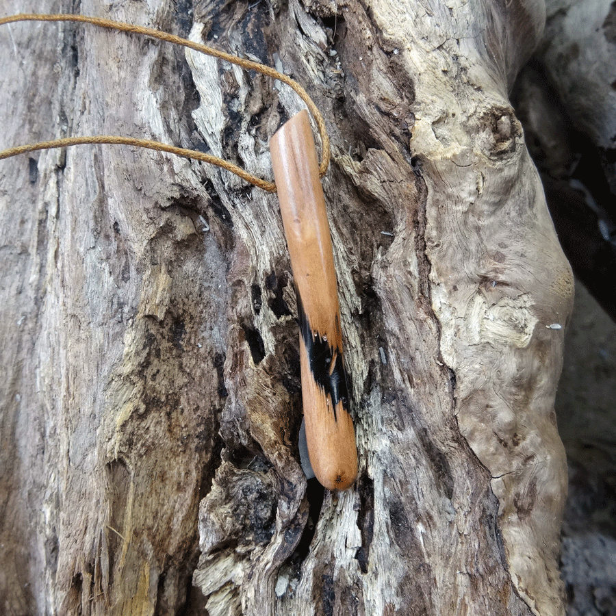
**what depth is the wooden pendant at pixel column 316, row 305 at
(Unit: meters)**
About 0.097 m from the camera.

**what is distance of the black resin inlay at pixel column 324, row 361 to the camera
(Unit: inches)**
Depth: 3.8 in.

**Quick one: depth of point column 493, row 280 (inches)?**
I'd estimate 3.7 in.

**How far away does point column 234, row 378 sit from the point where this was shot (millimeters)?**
Point column 234, row 378 sits about 103 mm away.

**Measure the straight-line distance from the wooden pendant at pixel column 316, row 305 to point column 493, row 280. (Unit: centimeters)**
Roughly 3.2 cm.

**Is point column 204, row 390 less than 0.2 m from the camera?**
yes

